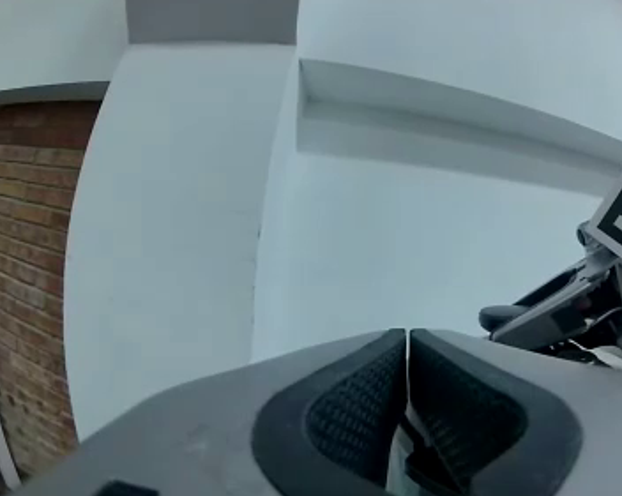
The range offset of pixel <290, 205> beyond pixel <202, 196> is 181 millimeters.
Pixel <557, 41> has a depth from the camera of 406 millimeters.
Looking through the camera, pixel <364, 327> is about 613 millimeters away.
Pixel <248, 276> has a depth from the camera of 435 millimeters.
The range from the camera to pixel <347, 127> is 616 millimeters.
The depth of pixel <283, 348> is 625 millimeters.
